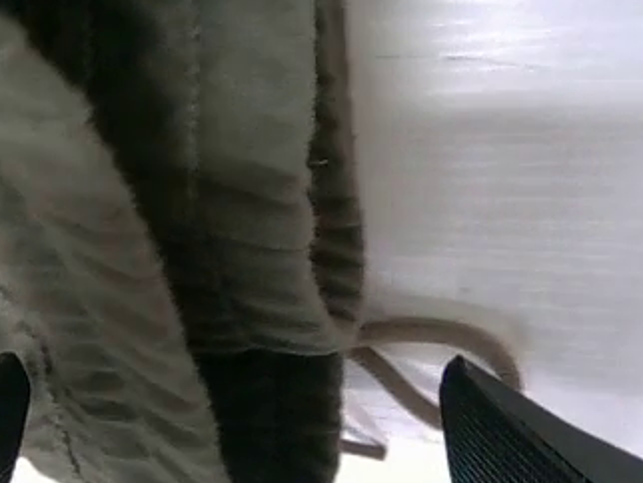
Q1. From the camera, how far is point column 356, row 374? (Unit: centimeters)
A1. Roughly 19.6 cm.

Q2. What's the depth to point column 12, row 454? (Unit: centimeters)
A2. Roughly 13.2 cm.

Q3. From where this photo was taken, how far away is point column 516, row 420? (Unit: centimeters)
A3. Roughly 10.9 cm.

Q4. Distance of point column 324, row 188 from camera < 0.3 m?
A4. Yes.

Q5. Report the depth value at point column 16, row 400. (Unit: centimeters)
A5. Roughly 13.7 cm.

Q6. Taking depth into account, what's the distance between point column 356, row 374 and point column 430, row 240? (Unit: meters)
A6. Roughly 0.046 m.

